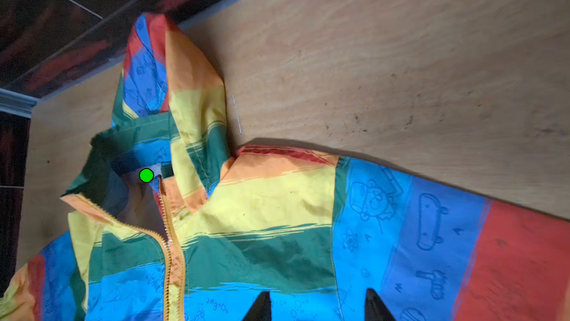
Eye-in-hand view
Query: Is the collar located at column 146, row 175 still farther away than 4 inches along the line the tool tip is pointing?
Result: Yes
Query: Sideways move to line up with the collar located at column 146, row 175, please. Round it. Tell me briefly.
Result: Estimate: 9 inches left.
